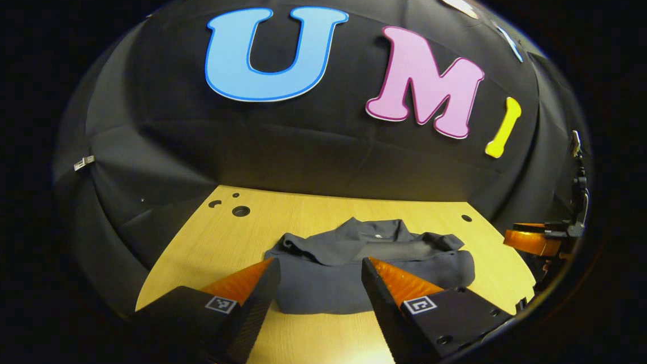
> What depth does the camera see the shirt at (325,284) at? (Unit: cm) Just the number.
30.2
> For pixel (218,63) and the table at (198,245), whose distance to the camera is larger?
table at (198,245)
